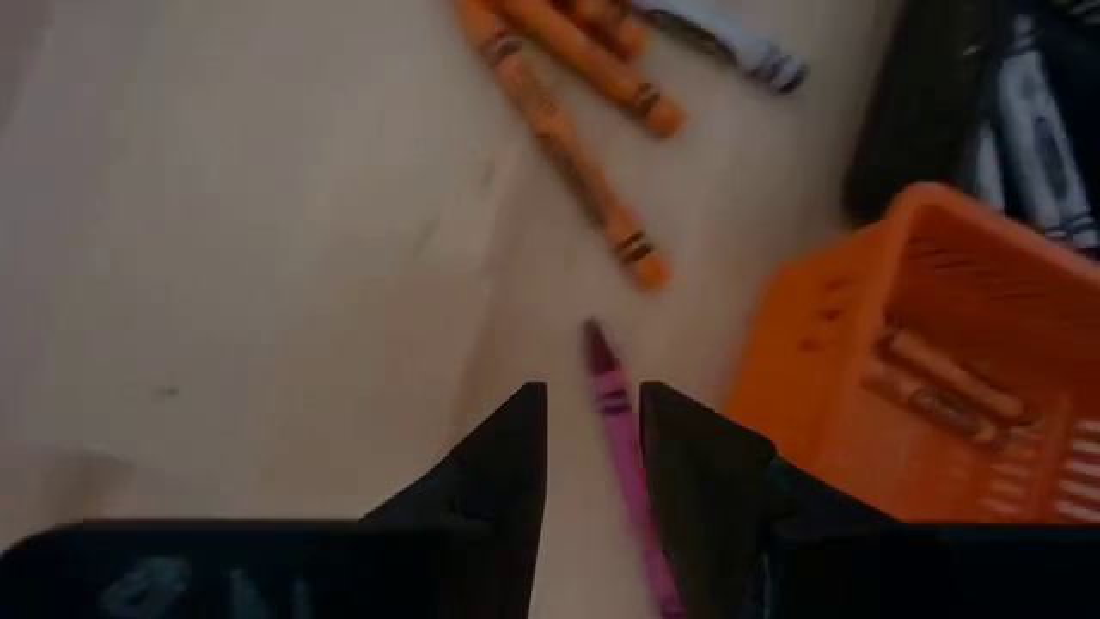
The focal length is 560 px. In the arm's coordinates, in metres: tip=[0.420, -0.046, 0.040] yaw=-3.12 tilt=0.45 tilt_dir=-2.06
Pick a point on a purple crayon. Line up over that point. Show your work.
Purple crayon: at (605, 387)
Spot straight below the gripper: (556, 391)
Offset right in the image ≈ 0.013 m
Offset up in the image ≈ 0.001 m
Image right, in the arm's axes = (cos(yaw), sin(yaw)) = (cos(-3.12), sin(-3.12)) = (-1.000, -0.022)
Image up, in the arm's axes = (-sin(yaw), cos(yaw)) = (0.022, -1.000)
Move = offset right · image right + offset up · image up = 0.013 · (-1.000, -0.022) + 0.001 · (0.022, -1.000) = (-0.013, -0.001) m
New position = tip + move = (0.420, -0.046) + (-0.013, -0.001) = (0.407, -0.047) m
Distance to move = √((-0.013)² + (-0.001)²) = 0.013 m
Lined up before the move (within 0.02 m)? 0.013 < 0.02, so yes
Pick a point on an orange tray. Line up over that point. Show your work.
Orange tray: at (937, 372)
Spot straight below the gripper: (556, 391)
Offset right in the image ≈ 0.120 m
Offset up in the image ≈ 0.003 m
Image right, in the arm's axes = (cos(yaw), sin(yaw)) = (cos(-3.12), sin(-3.12)) = (-1.000, -0.022)
Image up, in the arm's axes = (-sin(yaw), cos(yaw)) = (0.022, -1.000)
Move = offset right · image right + offset up · image up = 0.120 · (-1.000, -0.022) + 0.003 · (0.022, -1.000) = (-0.120, -0.006) m
New position = tip + move = (0.420, -0.046) + (-0.120, -0.006) = (0.300, -0.052) m
Distance to move = √((-0.120)² + (-0.006)²) = 0.120 m
Lined up before the move (within 0.02 m)? 0.120 ≥ 0.02, so no
